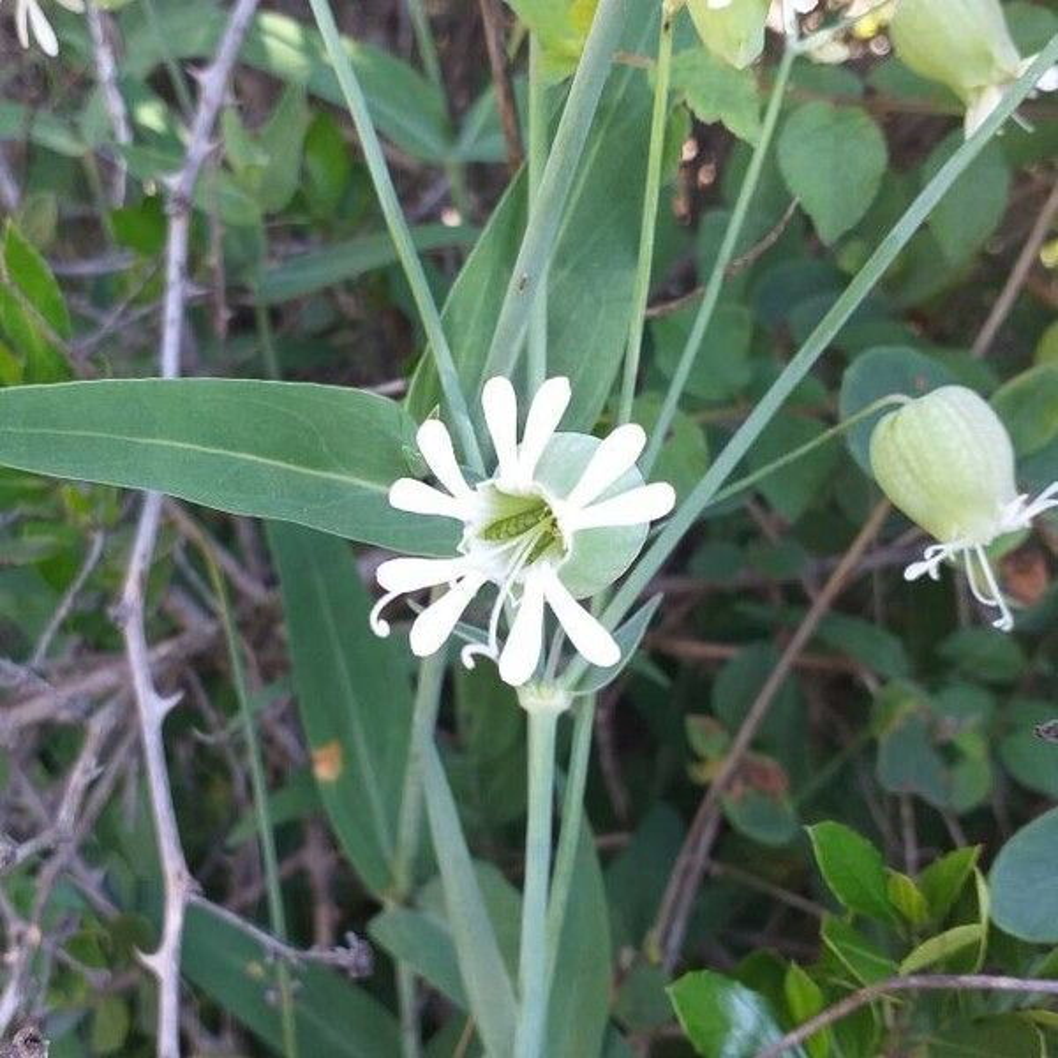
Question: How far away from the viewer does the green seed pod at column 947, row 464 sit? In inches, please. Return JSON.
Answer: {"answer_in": 8.1}

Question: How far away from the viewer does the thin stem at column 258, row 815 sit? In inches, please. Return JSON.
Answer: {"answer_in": 10.4}

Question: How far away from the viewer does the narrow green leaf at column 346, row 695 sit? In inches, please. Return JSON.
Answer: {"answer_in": 10.5}

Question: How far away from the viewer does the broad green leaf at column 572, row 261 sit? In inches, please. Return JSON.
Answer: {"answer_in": 8.9}

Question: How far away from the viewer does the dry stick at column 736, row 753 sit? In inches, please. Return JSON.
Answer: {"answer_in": 10.8}

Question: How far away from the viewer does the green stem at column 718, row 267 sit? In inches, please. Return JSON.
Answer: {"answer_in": 8.2}

